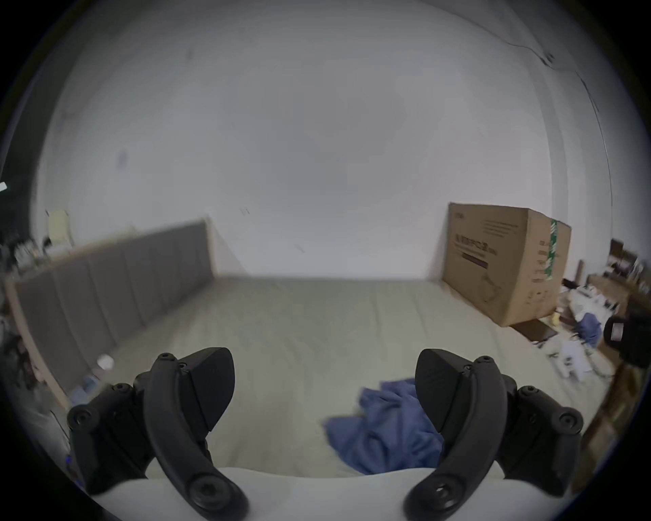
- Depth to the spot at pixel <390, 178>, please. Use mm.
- 992 mm
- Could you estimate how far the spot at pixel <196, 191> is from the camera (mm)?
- 1036 mm
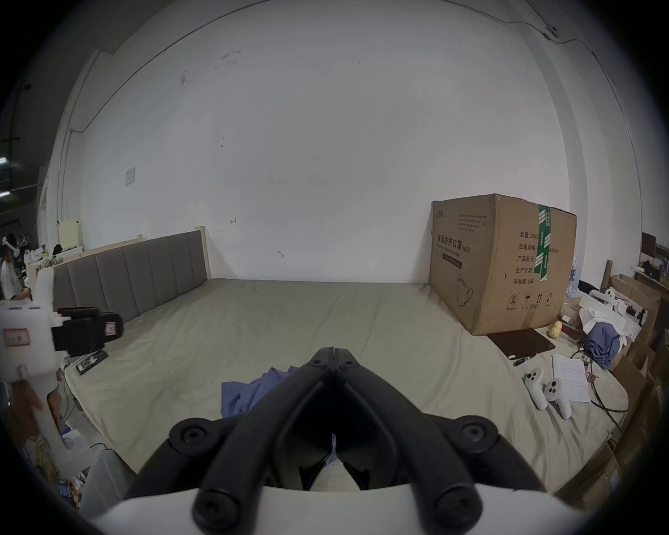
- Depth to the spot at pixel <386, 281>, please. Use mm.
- 1207 mm
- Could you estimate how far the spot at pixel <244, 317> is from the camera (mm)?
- 773 mm
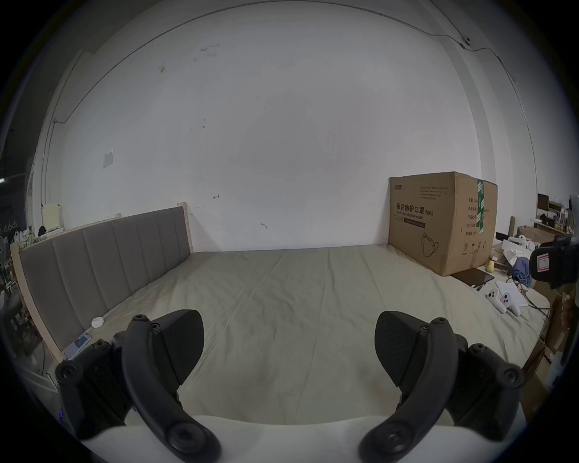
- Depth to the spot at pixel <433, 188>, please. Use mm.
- 656 mm
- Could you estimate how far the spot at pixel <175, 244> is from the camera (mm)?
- 960 mm
